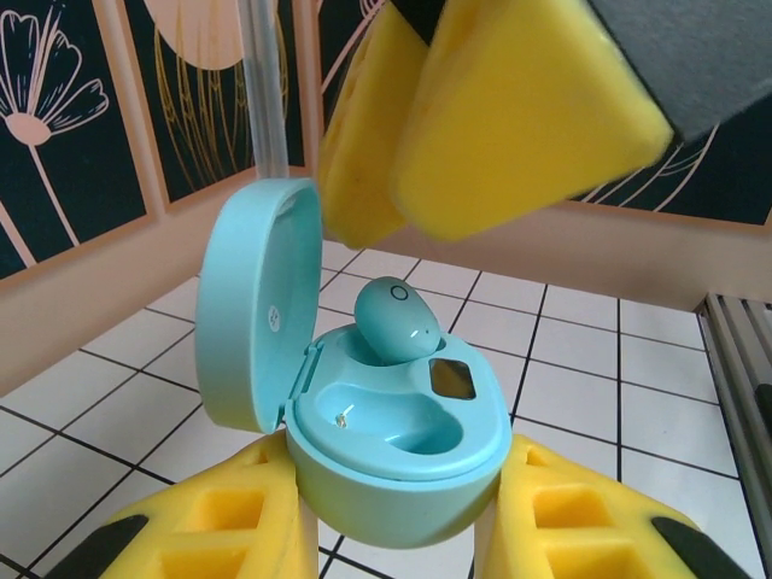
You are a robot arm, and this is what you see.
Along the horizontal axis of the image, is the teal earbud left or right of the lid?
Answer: right
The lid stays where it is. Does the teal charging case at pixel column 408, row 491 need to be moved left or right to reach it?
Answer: left
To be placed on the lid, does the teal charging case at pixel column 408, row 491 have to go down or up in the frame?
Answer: up
